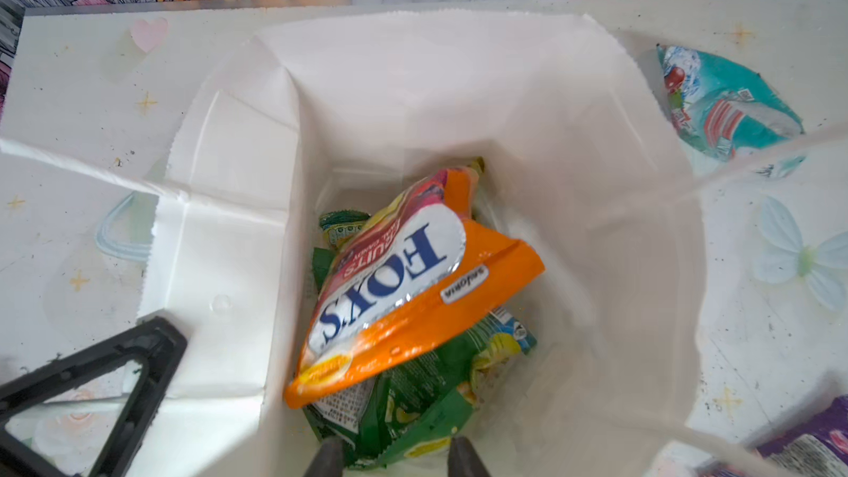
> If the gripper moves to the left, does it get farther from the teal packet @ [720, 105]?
yes
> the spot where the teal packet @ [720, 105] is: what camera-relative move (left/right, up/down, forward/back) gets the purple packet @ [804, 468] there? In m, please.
left 0.065, up 0.292, forward 0.009
